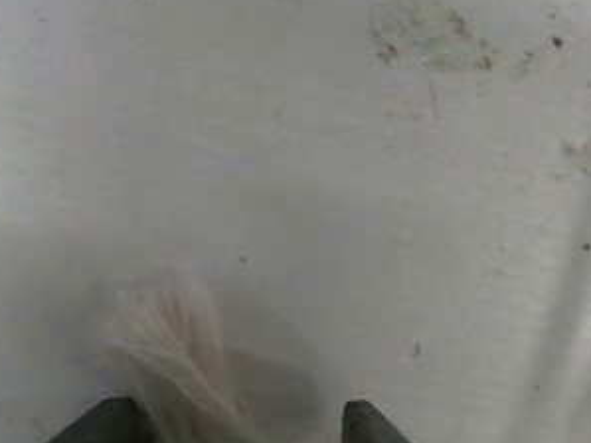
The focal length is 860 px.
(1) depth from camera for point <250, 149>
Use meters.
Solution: Its depth is about 0.138 m.
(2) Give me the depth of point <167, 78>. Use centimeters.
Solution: 13.2 cm, roughly.
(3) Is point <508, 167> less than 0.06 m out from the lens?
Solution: No
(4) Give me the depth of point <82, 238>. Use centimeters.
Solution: About 13.7 cm.
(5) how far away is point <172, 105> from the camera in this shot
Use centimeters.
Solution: About 13.3 cm from the camera.
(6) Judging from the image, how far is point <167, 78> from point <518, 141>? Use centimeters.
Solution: 5.9 cm
